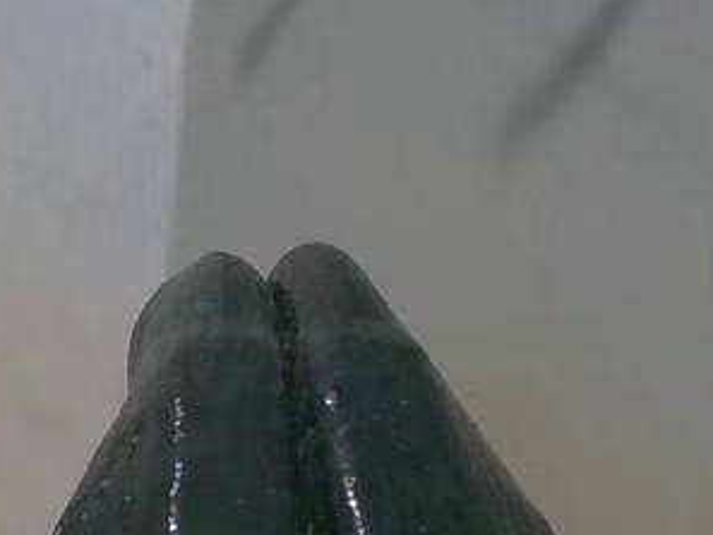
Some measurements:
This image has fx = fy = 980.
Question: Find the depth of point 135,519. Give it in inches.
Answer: Approximately 2.4 inches.

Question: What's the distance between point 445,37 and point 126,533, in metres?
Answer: Approximately 0.107 metres.

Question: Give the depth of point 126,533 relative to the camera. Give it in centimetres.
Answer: Approximately 6.1 centimetres.

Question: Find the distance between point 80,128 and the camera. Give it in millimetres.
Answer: Approximately 240 millimetres.

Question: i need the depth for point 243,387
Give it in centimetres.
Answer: Approximately 7.0 centimetres.

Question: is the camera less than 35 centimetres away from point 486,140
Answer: Yes.

